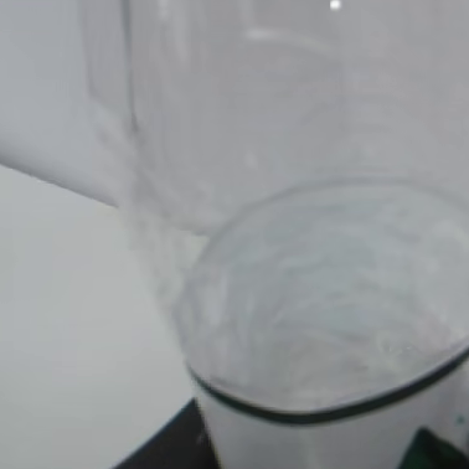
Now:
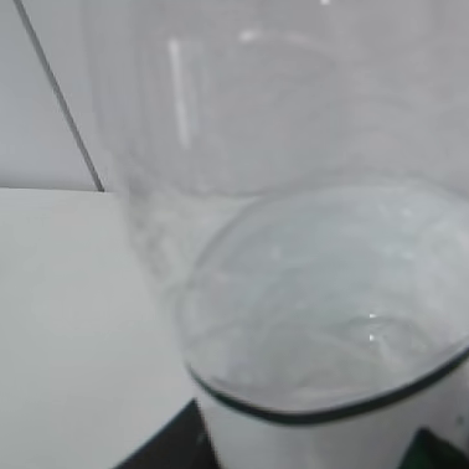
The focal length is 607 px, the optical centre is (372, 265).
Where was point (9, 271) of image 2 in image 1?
[25, 261]
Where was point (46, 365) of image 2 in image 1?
[43, 372]
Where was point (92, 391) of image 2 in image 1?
[83, 414]
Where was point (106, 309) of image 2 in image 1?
[112, 332]
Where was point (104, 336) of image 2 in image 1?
[106, 360]
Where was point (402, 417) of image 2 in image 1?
moved
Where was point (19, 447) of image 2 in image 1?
[1, 451]
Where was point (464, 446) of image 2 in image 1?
on the gripper
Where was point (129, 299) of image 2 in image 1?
[137, 329]
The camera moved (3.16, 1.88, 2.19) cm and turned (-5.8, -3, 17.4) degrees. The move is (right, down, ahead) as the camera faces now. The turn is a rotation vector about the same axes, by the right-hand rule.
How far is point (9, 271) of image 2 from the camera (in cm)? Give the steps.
In image 1: (25, 261)
Lens distortion: small
Without the rotation = (25, 261) rotated by (5.8, 3, -17.4) degrees = (71, 298)
Disparity in x = 71 - 9 = 62 px
Pixels from centre = 71 - 372 = -301 px
Depth = (focal length * move right - pixels from centre * move ahead) / disparity = (607 * 3.16 - (-301) * 2.19) / 62 = (1918.12 - (-659.19)) / 62 = 2577.31 / 62 = 41.6 cm
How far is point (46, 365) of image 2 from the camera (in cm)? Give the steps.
In image 1: (43, 372)
Lens distortion: small
Without the rotation = (43, 372) rotated by (5.8, 3, -17.4) degrees = (124, 393)
Disparity in x = 124 - 46 = 78 px
Pixels from centre = 124 - 372 = -248 px
Depth = (focal length * move right - pixels from centre * move ahead) / disparity = (607 * 3.16 - (-248) * 2.19) / 78 = (1918.12 - (-543.12)) / 78 = 2461.24 / 78 = 31.6 cm
